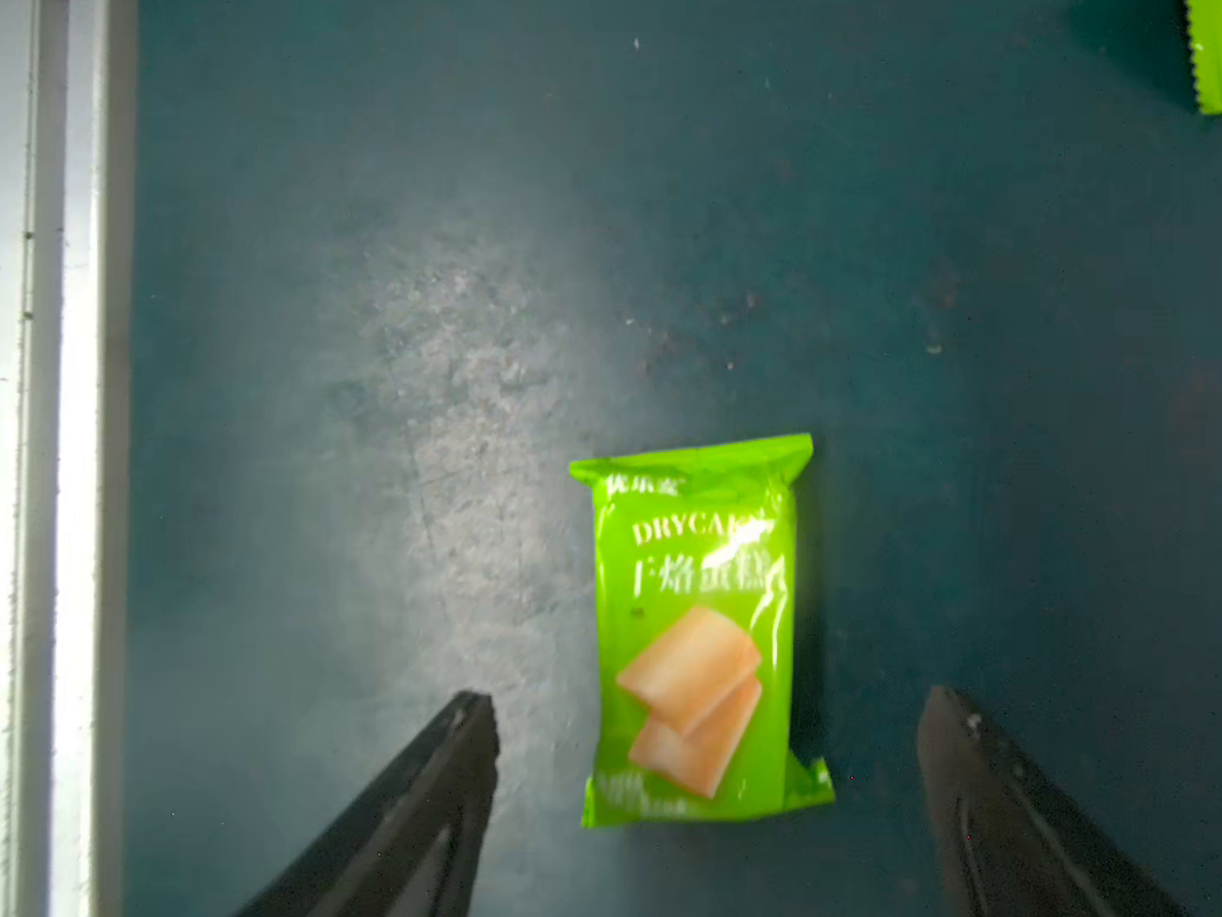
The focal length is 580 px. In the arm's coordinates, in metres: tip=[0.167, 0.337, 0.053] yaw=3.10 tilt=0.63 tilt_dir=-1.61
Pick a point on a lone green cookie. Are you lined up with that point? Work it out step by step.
Lone green cookie: at (701, 633)
Going straight down, the gripper lands at: (692, 695)
Offset right in the image ≈ 0.002 m
Offset up in the image ≈ 0.011 m
Image right, in the arm's axes = (cos(yaw), sin(yaw)) = (cos(3.10), sin(3.10)) = (-0.999, 0.042)
Image up, in the arm's axes = (-sin(yaw), cos(yaw)) = (-0.042, -0.999)
Move = offset right × image right + offset up × image up = 0.002 × (-0.999, 0.042) + 0.011 × (-0.042, -0.999) = (-0.002, -0.011) m
New position = tip + move = (0.167, 0.337) + (-0.002, -0.011) = (0.165, 0.326) m
Length of the move = √((-0.002)² + (-0.011)²) = 0.011 m
Lined up (within 0.02 m)? 0.011 < 0.02, so yes
